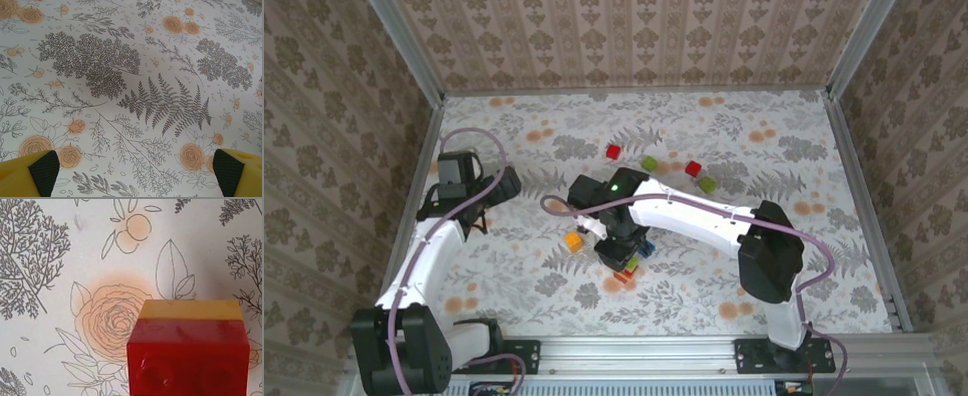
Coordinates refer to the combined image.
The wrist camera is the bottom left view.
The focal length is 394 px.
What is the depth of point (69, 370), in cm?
19.2
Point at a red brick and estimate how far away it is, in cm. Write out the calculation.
Location: (187, 358)
Opposite edges: (128, 357), (248, 359)
Size in the image = √((248 − 128)² + (359 − 357)²) = 120 px
Physical size ≈ 3.1 cm
Depth = focal length × physical size / size in the image = 394 × 3.1 / 120 = 10.2 cm
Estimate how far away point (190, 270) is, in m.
0.168
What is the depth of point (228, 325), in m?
0.113
